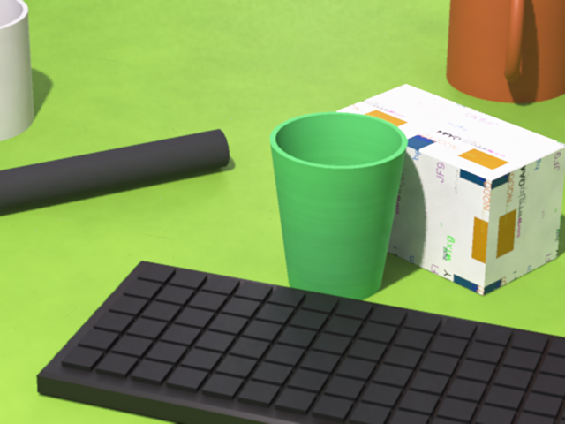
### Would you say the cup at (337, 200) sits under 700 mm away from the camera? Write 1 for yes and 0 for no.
0

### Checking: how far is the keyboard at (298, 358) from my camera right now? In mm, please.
919 mm

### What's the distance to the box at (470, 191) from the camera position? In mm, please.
995 mm

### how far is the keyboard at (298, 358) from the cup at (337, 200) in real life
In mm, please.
95 mm

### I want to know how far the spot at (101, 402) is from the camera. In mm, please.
904 mm

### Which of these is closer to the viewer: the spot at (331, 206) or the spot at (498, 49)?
The spot at (331, 206)

